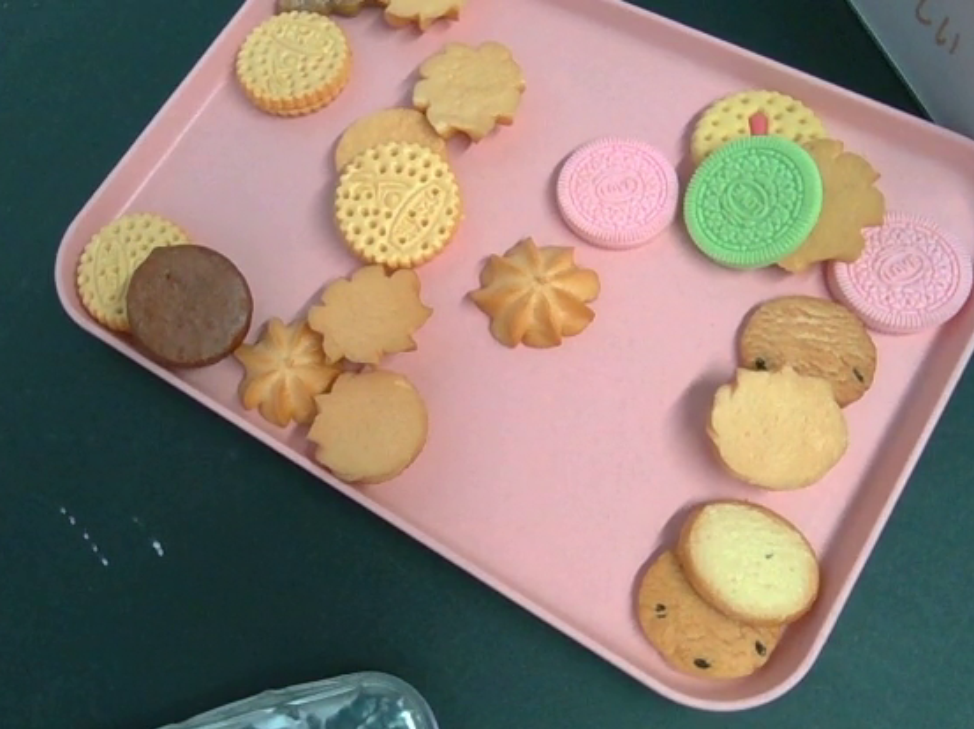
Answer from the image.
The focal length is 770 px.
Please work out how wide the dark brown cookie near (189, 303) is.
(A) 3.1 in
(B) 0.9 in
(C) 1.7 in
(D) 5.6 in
C
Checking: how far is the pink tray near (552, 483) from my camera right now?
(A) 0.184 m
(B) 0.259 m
B
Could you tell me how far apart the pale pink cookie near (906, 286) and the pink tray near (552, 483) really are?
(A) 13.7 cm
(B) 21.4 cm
A
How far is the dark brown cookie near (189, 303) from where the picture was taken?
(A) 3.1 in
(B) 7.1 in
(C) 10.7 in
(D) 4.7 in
C
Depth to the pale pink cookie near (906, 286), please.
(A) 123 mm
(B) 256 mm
B
